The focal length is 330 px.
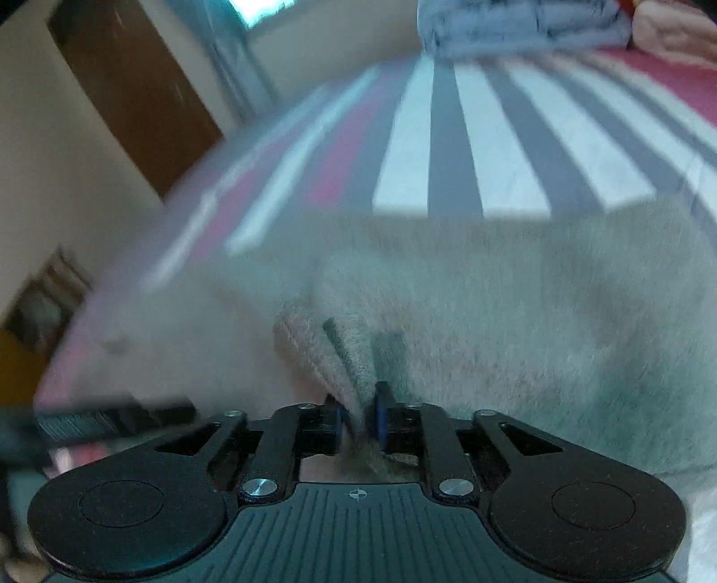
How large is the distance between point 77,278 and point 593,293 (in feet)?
8.267

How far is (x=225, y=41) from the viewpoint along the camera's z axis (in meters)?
1.222

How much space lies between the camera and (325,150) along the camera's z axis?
0.470m

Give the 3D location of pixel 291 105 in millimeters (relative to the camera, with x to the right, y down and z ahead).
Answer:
(-245, -716, 1010)

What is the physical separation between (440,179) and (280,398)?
0.232 meters

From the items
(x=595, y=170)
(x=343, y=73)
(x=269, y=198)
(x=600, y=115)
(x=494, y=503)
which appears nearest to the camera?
(x=494, y=503)

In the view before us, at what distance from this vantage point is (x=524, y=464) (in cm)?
6.1

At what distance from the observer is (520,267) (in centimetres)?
18.9

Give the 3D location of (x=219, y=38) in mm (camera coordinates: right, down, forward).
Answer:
(-732, -1396, 1197)

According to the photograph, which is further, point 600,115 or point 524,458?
point 600,115

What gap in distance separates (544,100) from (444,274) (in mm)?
338

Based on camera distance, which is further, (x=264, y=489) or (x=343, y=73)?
(x=343, y=73)

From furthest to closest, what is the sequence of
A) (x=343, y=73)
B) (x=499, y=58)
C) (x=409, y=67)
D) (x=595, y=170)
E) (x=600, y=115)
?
(x=343, y=73), (x=409, y=67), (x=499, y=58), (x=600, y=115), (x=595, y=170)

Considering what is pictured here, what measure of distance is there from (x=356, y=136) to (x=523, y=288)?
0.387 metres

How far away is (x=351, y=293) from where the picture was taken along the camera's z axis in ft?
0.713

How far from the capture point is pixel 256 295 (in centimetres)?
26.7

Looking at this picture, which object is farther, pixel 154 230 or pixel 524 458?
pixel 154 230

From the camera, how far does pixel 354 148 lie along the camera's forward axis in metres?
0.424

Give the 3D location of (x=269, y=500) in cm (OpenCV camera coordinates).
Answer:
(-1.7, 3.5, 5.4)

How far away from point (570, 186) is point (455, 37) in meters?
0.641

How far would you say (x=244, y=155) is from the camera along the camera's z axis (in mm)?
707

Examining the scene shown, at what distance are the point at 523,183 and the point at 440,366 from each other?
177 millimetres

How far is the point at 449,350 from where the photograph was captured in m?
0.169
